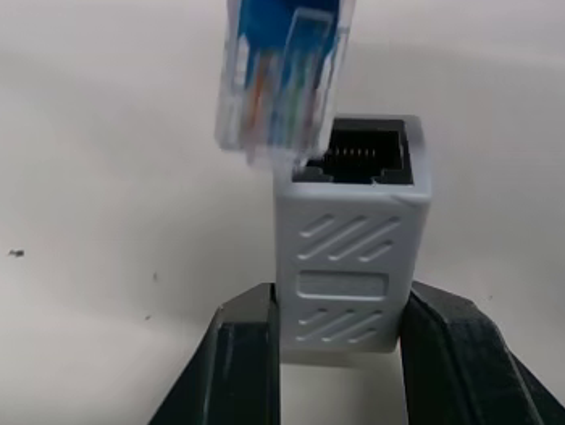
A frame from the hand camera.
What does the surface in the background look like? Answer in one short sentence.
It is a plain, whitish surface with a few small dark specks on it.
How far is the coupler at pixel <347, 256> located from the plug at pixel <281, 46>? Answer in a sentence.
The estimated distance from the plug at pixel <281, 46> to the coupler at pixel <347, 256> is 1.3 inches.
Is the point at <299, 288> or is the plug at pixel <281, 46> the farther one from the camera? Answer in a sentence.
Between the point at <299, 288> and the plug at pixel <281, 46>, the greater distance from the camera belongs to the point at <299, 288>.
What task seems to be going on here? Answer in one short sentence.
A network cable is being plugged into or unplugged from a socket held by the gripper.
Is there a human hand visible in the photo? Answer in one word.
No
